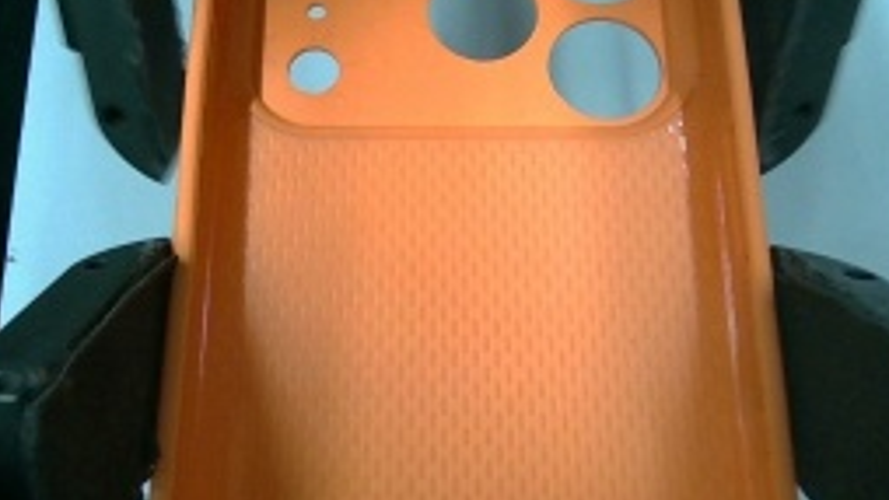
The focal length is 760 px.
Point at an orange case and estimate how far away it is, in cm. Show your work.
Location: (477, 449)
Opposite edges: (177, 235), (761, 231)
Size in pixels = √((761 - 177)² + (235 - 231)²) = 584 px
Real size ≈ 6.7 cm
Distance from the camera = focal length · real size / size in pixels = 760 · 6.7 / 584 = 8.7 cm
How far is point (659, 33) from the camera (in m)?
0.10
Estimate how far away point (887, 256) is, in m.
0.18
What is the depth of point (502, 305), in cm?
9.1
